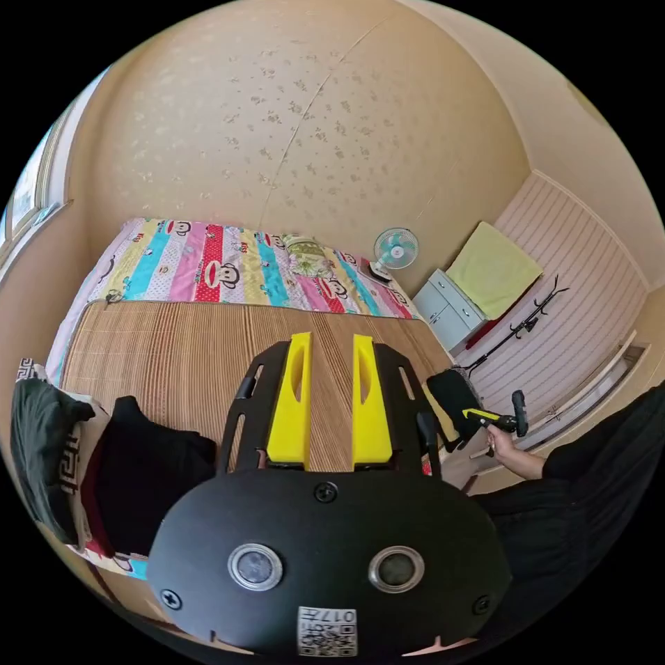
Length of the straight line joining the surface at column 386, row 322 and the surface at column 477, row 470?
about 78.7 inches

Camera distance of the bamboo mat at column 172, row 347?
about 19.9 inches

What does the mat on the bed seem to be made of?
Bamboo or wood strips

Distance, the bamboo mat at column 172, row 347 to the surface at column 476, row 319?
about 97.3 inches

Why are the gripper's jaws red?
They aren't red; they're yellow.

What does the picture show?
A fisheye view of a bedroom with a mat-covered bed, folded dark clothes, a fan and a small cabinet, with a black and yellow gripper in front and a person's hand holding another device at the right.

